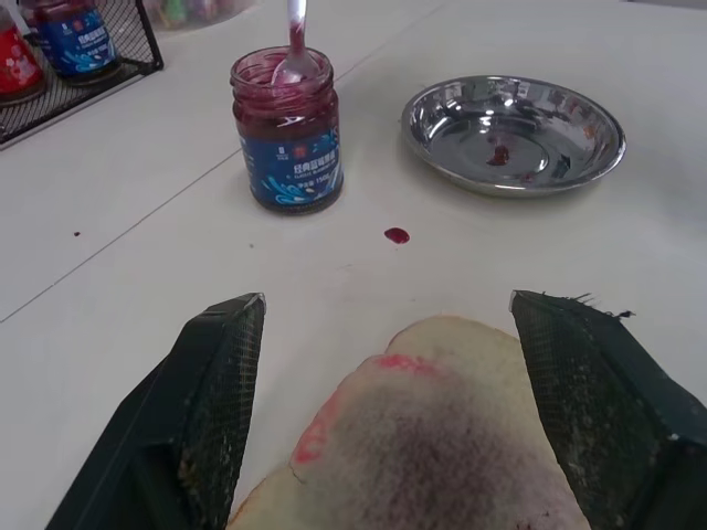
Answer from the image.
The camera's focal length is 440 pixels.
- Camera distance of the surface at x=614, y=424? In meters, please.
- The surface at x=614, y=424 sits about 0.066 m away.
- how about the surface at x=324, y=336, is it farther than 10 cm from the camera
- yes
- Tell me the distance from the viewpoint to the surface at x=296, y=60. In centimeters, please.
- I'd say 22.5 cm.
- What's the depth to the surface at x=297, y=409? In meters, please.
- Estimated at 0.185 m.
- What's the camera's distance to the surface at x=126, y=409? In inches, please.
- It's about 2.5 in away.
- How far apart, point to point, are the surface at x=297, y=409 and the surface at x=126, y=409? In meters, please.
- Roughly 0.128 m.
